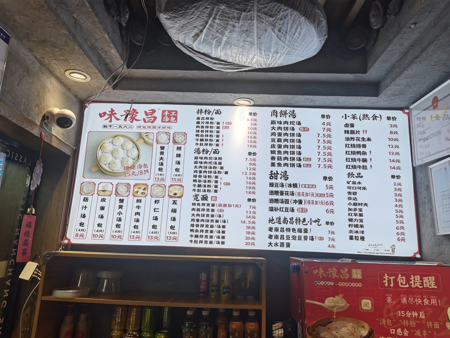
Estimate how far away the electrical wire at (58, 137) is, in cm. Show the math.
Opposite edges: (42, 122), (74, 149)
True size ≈ 19.3 cm
Apparent size = √((74 - 42)² + (149 - 122)²) = 42 px
Focal length ≈ 340 px
Depth = focal length × true size / apparent size = 340 × 19.3 / 42 = 156.2 cm
